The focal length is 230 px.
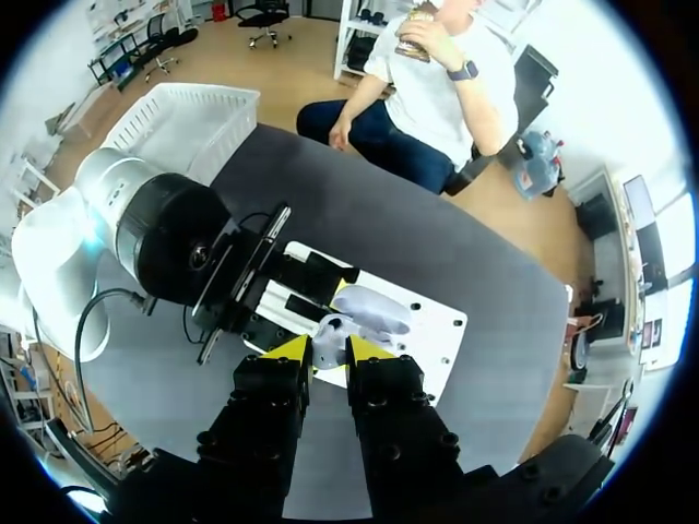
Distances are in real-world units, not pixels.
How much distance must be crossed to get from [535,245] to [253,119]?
194.4 cm

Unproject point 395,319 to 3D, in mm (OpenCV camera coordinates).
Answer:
(32, 35, 120)

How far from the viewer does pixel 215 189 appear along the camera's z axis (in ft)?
1.11

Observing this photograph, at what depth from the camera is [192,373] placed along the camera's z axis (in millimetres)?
255

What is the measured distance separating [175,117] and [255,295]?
1.554ft

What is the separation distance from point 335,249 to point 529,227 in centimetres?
181.3

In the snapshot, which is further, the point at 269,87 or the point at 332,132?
the point at 269,87

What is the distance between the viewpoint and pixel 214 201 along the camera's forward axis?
114mm

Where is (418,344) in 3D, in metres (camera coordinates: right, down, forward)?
(0.117, 0.128, 0.298)

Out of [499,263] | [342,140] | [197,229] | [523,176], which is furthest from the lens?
[523,176]

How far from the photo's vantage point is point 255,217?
0.33 meters

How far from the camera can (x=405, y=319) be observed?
0.395ft

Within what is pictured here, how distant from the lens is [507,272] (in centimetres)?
35.6

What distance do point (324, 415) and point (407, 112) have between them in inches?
32.38

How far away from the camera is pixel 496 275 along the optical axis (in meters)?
0.35

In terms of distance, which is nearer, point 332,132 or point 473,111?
point 473,111

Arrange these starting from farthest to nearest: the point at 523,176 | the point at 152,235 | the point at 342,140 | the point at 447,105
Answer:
the point at 523,176 → the point at 342,140 → the point at 447,105 → the point at 152,235

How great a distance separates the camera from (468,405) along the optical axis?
11.04 inches

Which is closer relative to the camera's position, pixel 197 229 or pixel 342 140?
pixel 197 229

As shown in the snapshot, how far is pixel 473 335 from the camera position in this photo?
0.32 metres

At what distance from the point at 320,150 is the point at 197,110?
12.61 inches

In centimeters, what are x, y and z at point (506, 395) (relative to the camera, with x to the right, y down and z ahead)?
(32.3, 26.9, 28.8)

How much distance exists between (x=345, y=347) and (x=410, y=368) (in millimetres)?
38
